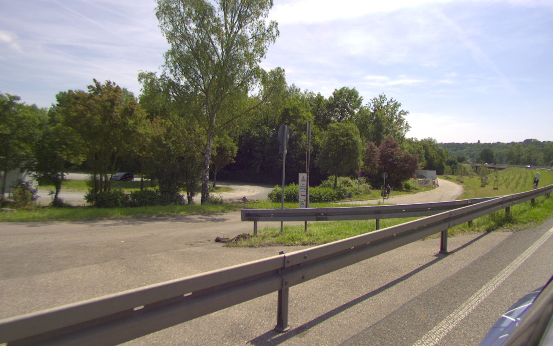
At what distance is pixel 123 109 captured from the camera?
2245 cm

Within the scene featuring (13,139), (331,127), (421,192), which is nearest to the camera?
(13,139)

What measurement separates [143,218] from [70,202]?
18684 mm

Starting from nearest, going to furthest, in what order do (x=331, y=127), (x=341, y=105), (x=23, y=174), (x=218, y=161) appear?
1. (x=23, y=174)
2. (x=331, y=127)
3. (x=218, y=161)
4. (x=341, y=105)

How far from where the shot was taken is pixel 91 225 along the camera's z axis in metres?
10.5

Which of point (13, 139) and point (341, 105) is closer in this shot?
point (13, 139)

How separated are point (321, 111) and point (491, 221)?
58.2 m

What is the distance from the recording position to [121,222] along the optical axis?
36.8ft

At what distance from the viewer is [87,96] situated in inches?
854

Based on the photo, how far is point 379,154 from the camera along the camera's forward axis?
51649mm

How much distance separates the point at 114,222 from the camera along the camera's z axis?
11.0 meters

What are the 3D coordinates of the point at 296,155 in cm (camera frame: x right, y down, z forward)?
(329, -284, 5039)

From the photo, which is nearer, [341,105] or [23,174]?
[23,174]

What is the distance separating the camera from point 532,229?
755cm

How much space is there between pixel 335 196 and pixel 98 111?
2359 centimetres

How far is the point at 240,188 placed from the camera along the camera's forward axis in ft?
136

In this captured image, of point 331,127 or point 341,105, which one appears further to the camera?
point 341,105

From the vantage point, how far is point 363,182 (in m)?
43.8

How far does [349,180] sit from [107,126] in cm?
3028

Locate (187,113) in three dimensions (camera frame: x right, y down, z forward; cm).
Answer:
(-495, -320, 1665)

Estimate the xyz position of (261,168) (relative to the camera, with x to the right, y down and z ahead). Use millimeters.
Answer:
(-2693, -785, 52905)

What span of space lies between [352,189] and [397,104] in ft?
147

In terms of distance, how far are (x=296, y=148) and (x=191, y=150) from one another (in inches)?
1043
